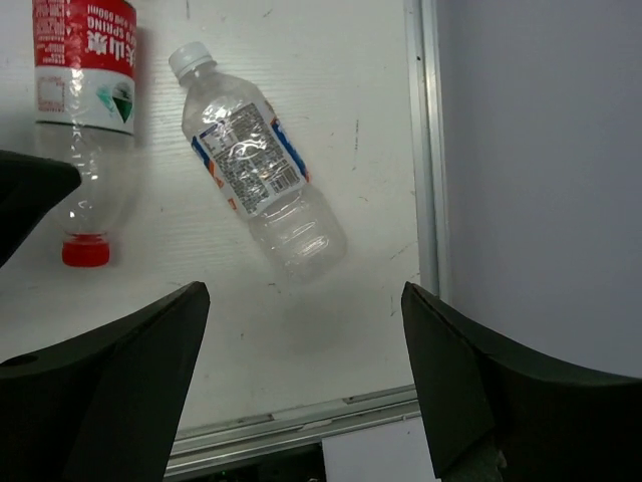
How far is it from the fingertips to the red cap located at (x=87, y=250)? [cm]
roughly 22.1 cm
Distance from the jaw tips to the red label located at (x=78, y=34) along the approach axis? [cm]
roughly 18.3 cm
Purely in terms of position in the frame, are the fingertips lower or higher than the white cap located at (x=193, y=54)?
lower
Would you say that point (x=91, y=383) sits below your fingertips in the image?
yes
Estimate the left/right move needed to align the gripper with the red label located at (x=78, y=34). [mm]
left 152 mm
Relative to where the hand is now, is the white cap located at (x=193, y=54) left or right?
left
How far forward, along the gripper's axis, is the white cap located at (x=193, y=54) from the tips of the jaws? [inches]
roughly 8.0 in
